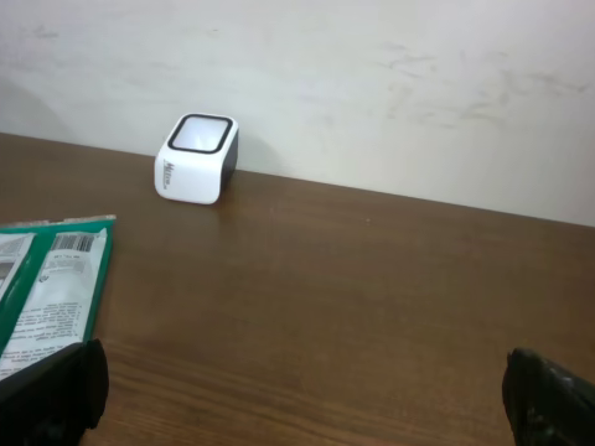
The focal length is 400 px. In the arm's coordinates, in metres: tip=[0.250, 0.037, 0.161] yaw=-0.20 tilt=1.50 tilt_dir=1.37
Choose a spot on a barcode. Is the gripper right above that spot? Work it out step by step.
Barcode: pixel (78, 243)
Spot straight below the gripper: below the image
Offset right in the image ≈ -0.211 m
Offset up in the image ≈ 0.275 m
Image right, in the arm's axes = (cos(yaw), sin(yaw)) = (cos(-0.20), sin(-0.20)) = (0.980, -0.199)
Image up, in the arm's axes = (-sin(yaw), cos(yaw)) = (0.199, 0.980)
Move = offset right · image right + offset up · image up = -0.211 · (0.980, -0.199) + 0.275 · (0.199, 0.980) = (-0.152, 0.311) m
Target = tip + move = (0.250, 0.037) + (-0.152, 0.311) = (0.098, 0.348) m
Distance to move = √((-0.152)² + 0.311²) = 0.346 m
Lined up (within 0.02 m)? 0.346 ≥ 0.02, so no
